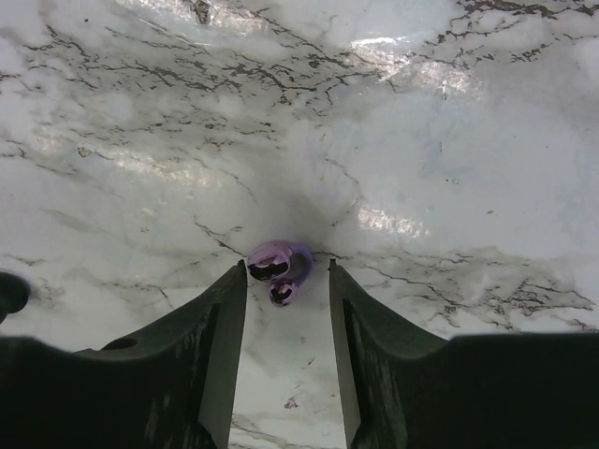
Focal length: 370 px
The true width of the glossy purple earbud seen at (279, 262) is 2.3 centimeters.
Looking through the camera, the glossy purple earbud seen at (279, 262) is about 14.9 centimeters away.
